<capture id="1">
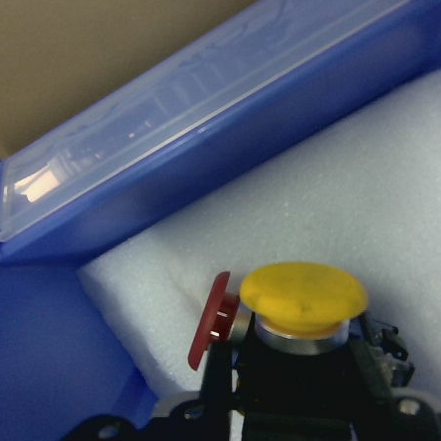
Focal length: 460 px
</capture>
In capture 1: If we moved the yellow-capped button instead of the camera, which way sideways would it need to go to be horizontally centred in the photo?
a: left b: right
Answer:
a
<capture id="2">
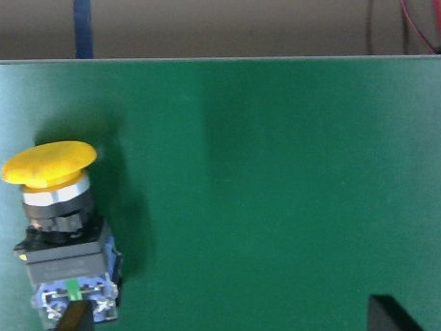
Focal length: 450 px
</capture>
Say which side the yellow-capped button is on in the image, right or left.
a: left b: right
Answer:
a
